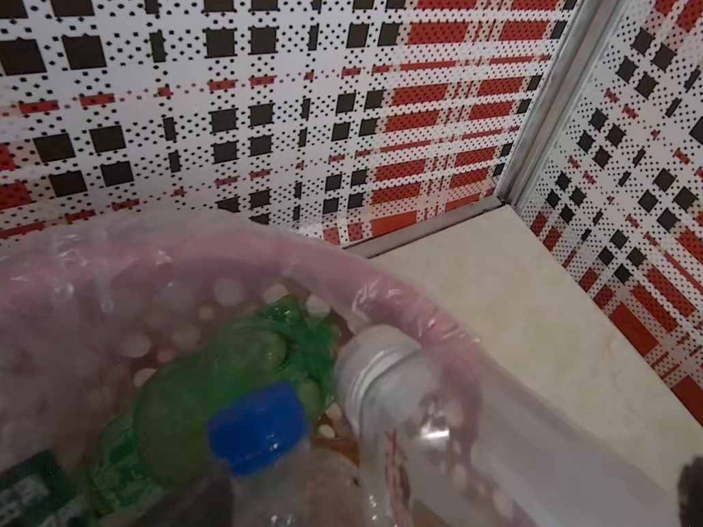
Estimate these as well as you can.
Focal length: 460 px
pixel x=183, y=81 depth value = 357 millimeters
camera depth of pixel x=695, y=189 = 433 millimeters
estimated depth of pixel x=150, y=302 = 208 millimeters
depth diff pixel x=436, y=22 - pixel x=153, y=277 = 204 millimeters
